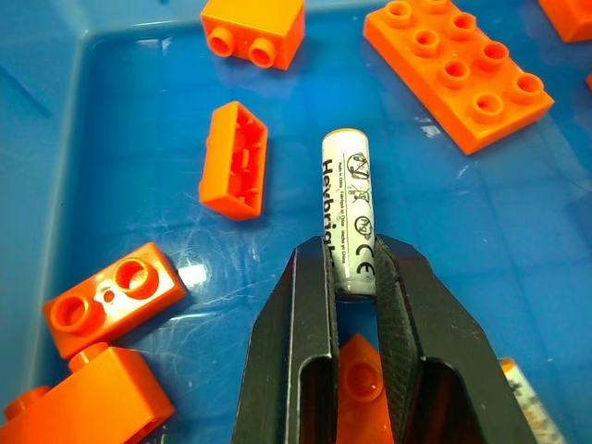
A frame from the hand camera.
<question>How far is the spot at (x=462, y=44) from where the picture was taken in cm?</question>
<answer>12.8</answer>
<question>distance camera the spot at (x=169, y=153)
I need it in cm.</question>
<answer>12.7</answer>
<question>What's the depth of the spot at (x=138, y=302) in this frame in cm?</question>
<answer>9.7</answer>
